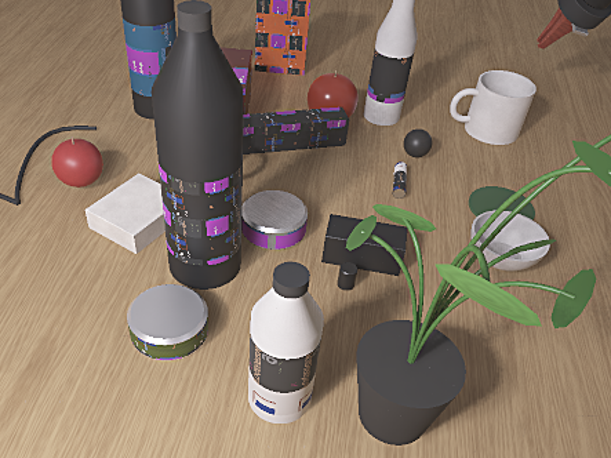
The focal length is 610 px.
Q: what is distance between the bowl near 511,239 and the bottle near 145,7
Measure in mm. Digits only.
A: 588
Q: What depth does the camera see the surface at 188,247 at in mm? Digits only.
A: 671
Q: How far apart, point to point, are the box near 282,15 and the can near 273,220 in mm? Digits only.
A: 455
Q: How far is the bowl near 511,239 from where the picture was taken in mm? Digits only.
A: 815
